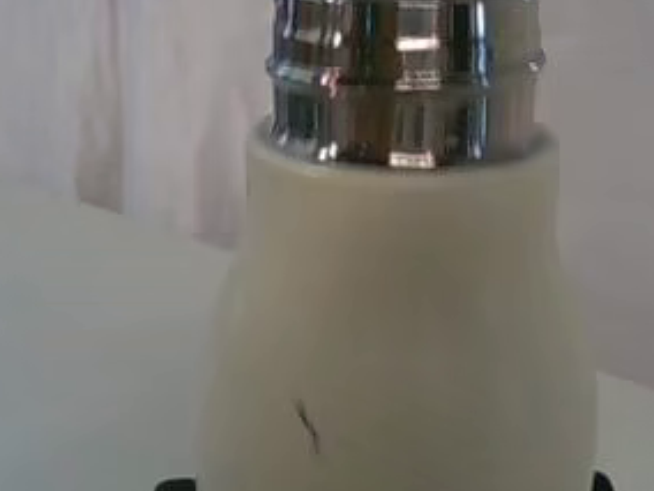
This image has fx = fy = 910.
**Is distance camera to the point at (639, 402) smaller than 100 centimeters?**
yep

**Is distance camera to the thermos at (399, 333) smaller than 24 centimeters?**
yep

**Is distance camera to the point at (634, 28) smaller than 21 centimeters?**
nope

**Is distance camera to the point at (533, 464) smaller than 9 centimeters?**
nope

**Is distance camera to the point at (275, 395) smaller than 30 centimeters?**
yep

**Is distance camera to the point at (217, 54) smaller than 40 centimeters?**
nope

